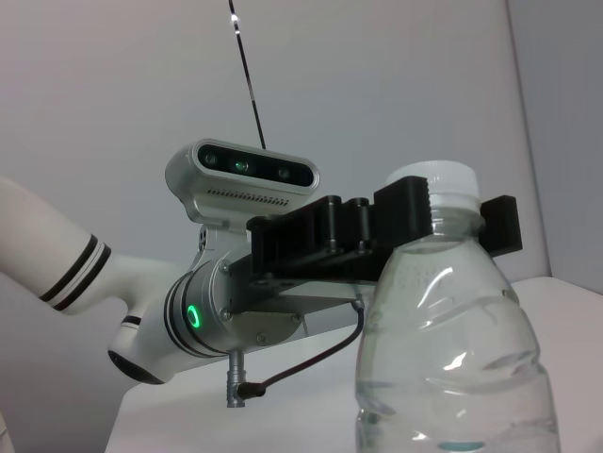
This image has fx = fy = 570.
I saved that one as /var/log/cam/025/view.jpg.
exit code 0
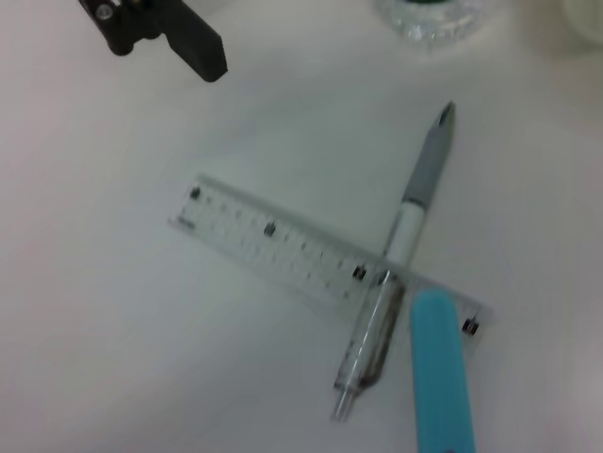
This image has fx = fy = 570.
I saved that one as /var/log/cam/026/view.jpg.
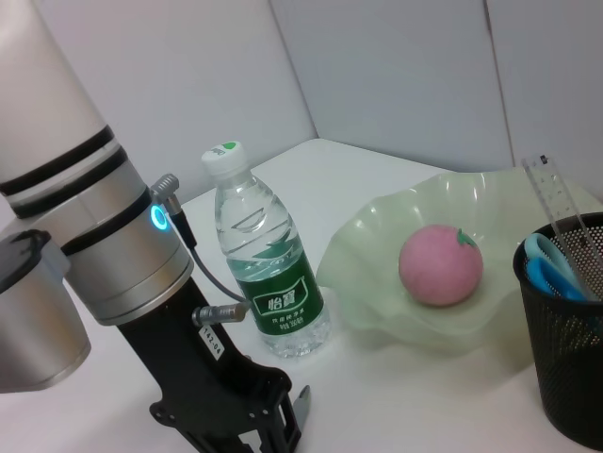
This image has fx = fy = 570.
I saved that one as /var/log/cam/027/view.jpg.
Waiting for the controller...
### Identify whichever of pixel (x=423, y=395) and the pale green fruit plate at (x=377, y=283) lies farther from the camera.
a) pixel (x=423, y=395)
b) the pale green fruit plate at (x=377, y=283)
b) the pale green fruit plate at (x=377, y=283)

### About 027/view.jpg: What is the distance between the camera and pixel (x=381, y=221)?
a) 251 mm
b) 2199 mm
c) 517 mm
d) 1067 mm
c) 517 mm

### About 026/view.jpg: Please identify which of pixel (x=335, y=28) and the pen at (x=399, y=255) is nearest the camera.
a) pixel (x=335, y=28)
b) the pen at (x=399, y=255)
b) the pen at (x=399, y=255)

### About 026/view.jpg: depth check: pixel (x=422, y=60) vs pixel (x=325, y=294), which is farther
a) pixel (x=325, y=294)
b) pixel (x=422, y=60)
b) pixel (x=422, y=60)

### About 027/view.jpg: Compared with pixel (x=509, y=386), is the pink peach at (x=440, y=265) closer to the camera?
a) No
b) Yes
a) No

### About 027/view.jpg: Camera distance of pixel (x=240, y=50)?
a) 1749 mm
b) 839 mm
b) 839 mm

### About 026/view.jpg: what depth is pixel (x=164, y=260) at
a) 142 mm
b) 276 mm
b) 276 mm

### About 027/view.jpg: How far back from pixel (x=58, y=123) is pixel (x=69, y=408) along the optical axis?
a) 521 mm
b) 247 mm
b) 247 mm

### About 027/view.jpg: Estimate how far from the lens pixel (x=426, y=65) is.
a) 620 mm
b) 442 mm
a) 620 mm

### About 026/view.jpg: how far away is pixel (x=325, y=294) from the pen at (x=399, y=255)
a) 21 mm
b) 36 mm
b) 36 mm

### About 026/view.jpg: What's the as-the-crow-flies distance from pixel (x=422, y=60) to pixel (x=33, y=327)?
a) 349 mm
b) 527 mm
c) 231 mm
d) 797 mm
c) 231 mm

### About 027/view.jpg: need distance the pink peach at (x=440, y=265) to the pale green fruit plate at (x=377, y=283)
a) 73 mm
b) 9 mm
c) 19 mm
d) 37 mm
a) 73 mm

